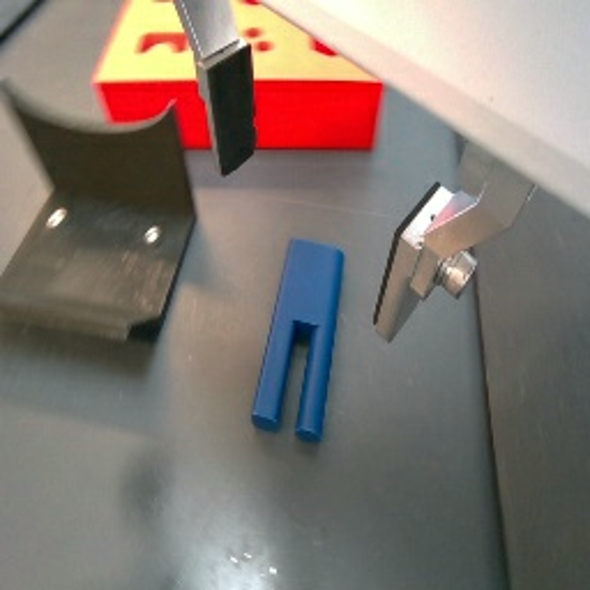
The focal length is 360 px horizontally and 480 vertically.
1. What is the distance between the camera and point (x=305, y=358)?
~227 millimetres
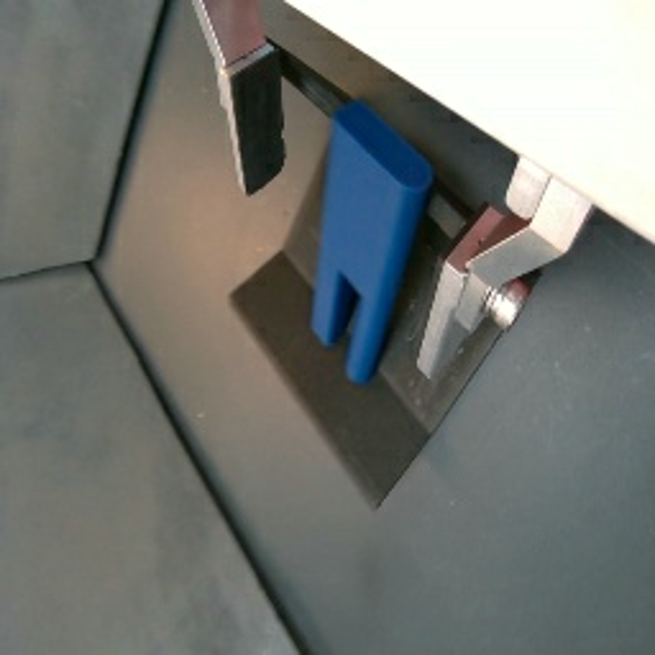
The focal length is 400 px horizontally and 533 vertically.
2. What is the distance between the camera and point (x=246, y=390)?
~280 millimetres
